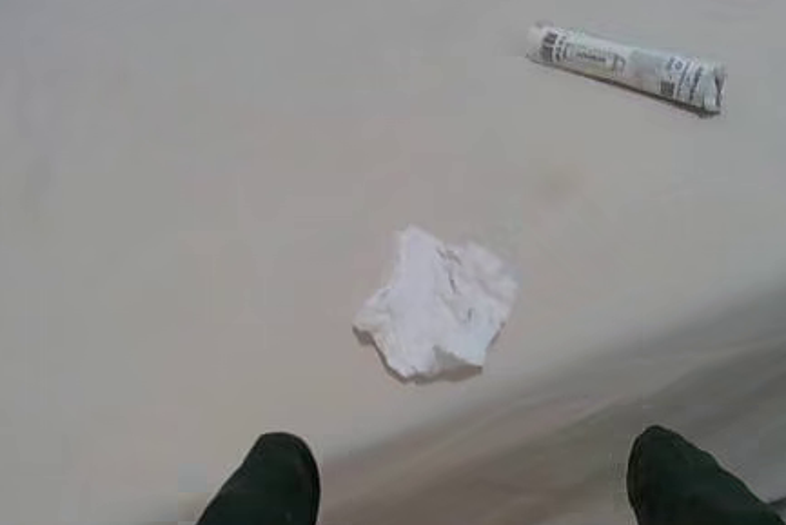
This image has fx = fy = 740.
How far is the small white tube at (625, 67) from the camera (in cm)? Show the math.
True size ≈ 13.1 cm
Opposite edges: (530, 44), (722, 92)
Apparent size = sqrt((722 - 530)^2 + (92 - 44)^2) = 198 px
Distance = focal length * true size / apparent size = 740 * 13.1 / 198 = 49.0 cm
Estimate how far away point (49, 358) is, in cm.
42.0
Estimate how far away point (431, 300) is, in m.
0.40
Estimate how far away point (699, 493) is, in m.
0.08
